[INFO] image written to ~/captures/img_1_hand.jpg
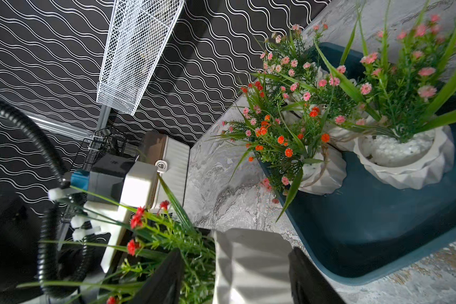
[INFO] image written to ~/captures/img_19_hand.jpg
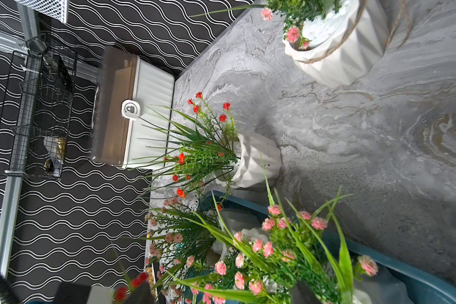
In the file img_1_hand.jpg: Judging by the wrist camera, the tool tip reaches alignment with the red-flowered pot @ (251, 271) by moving down.
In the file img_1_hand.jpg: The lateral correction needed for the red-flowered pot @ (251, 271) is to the right.
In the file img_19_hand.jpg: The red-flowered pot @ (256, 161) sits 22.1 cm from the gripper's fingertips.
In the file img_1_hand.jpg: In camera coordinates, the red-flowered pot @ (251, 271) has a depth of 15.2 cm.
